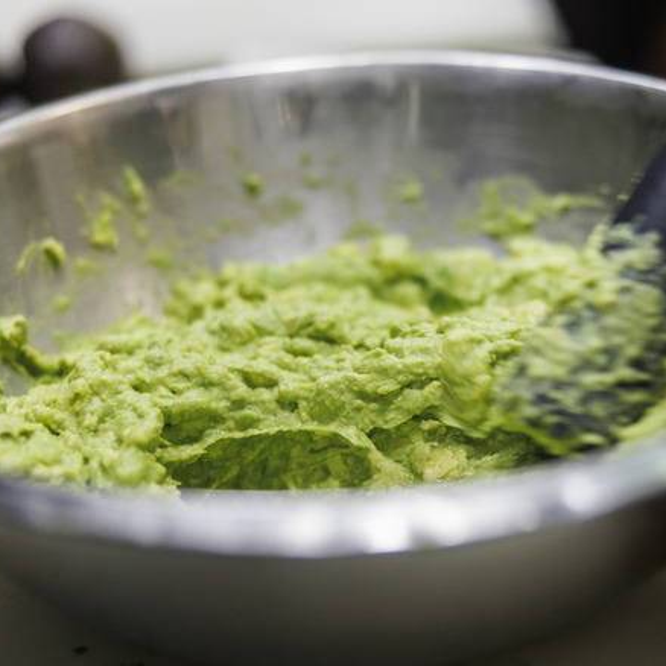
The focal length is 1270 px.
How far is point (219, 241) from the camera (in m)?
0.654
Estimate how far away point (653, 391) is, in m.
0.479
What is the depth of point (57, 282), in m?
0.602
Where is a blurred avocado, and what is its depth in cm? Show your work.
Position in the image: (69, 60)
Edge pixels: (23, 72), (119, 49)
Apparent size = √((119 − 23)² + (72 − 49)²) = 99 px
Actual size ≈ 6.8 cm
Depth = focal length × actual size / apparent size = 1270 × 6.8 / 99 = 87.2 cm
